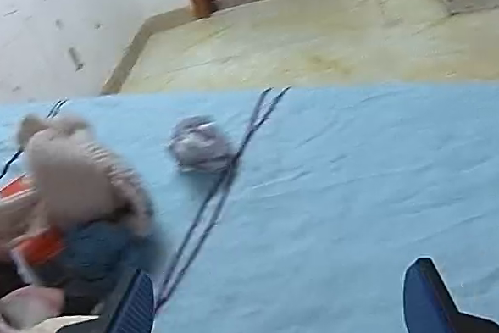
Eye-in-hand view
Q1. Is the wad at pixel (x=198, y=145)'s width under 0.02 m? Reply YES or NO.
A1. NO

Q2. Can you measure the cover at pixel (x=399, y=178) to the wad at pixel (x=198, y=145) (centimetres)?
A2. The distance from the cover at pixel (x=399, y=178) to the wad at pixel (x=198, y=145) is 11.0 cm.

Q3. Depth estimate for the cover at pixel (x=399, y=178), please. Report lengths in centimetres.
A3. The cover at pixel (x=399, y=178) has a depth from the camera of 25.1 cm.

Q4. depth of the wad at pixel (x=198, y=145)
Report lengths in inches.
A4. From the lens, the wad at pixel (x=198, y=145) is about 11.3 in away.

